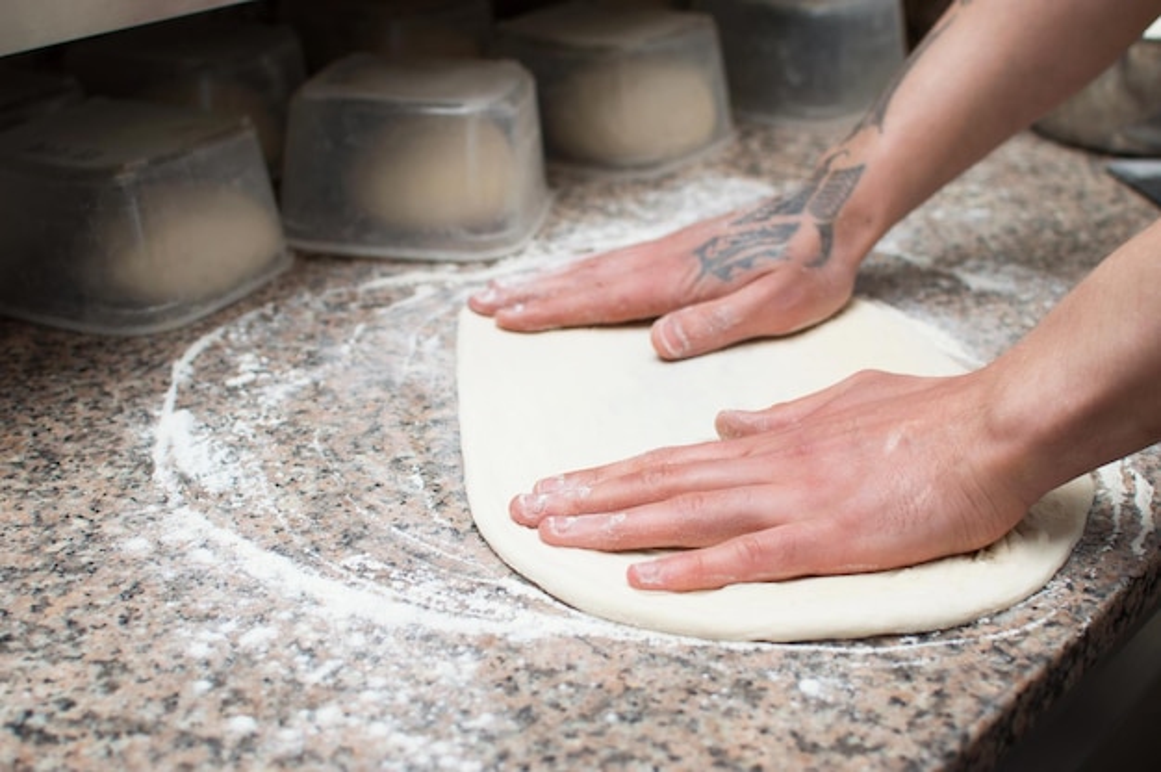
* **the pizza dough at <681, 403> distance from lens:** 30.4 in.
